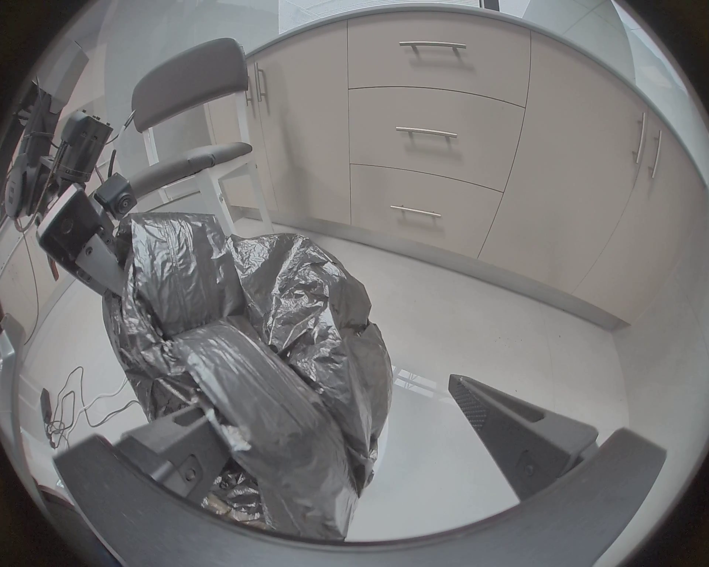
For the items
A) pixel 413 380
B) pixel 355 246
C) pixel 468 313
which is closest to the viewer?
pixel 413 380

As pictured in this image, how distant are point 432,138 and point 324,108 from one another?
0.332 meters

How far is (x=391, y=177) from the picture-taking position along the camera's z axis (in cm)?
50.9

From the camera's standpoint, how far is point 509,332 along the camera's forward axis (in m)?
0.484

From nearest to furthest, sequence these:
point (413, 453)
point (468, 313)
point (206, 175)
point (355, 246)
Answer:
1. point (206, 175)
2. point (413, 453)
3. point (468, 313)
4. point (355, 246)

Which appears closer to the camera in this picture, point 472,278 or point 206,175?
point 206,175

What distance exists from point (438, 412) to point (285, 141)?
3.055 ft

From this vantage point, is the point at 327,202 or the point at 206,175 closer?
the point at 206,175

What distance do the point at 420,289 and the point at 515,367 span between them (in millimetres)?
377

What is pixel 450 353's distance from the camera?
1.481ft

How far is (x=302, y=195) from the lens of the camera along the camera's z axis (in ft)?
2.302

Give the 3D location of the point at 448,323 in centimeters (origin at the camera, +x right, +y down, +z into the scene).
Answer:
(27.8, 11.3, 51.9)

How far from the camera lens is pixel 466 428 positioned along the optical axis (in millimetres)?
316

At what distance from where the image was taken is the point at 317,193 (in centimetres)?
66.7

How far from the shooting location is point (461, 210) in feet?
1.561

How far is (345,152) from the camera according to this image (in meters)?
0.516

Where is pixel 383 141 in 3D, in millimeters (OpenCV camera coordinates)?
(83, -393, 447)

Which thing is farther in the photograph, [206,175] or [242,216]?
[242,216]

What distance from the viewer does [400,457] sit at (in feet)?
0.943

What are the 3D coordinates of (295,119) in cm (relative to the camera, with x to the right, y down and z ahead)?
(-19.1, -54.5, 49.6)

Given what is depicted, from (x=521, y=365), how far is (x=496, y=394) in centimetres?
56.6

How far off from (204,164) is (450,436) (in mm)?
652

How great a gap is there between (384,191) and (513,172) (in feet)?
1.195
